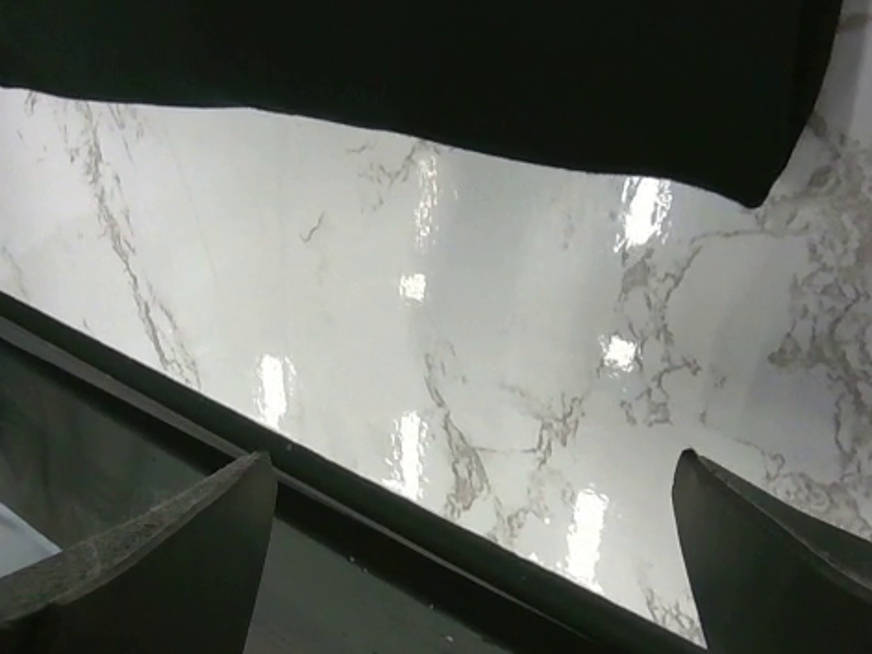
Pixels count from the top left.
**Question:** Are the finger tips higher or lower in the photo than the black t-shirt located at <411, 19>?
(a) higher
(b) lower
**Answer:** (b)

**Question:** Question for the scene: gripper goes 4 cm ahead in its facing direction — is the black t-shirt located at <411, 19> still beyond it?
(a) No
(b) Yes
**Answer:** (b)

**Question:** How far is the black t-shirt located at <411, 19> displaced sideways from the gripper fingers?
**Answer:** 0.5 in left

